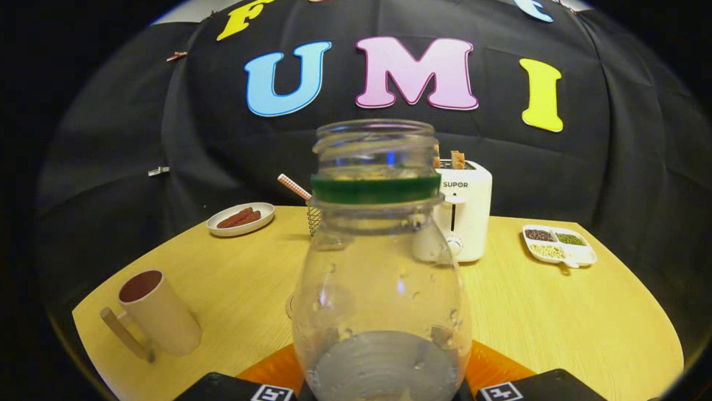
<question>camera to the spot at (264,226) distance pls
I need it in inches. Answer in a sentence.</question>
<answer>The spot at (264,226) has a depth from the camera of 25 inches.</answer>
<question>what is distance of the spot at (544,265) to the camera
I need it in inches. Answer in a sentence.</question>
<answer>The spot at (544,265) has a depth from the camera of 12 inches.</answer>
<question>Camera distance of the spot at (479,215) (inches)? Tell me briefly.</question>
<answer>The spot at (479,215) is at a depth of 13 inches.</answer>
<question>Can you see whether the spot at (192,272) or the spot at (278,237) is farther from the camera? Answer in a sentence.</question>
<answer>Comparing the spot at (192,272) with the spot at (278,237), the object at greater depth is the spot at (278,237).</answer>
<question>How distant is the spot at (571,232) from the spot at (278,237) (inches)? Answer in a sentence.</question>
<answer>Measured in 3D, the distance from the spot at (278,237) to the spot at (571,232) is 26 inches.</answer>
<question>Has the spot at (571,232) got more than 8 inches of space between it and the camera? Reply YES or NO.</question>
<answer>YES.</answer>
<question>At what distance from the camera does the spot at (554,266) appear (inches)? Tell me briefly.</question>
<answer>The spot at (554,266) sits 12 inches from the camera.</answer>
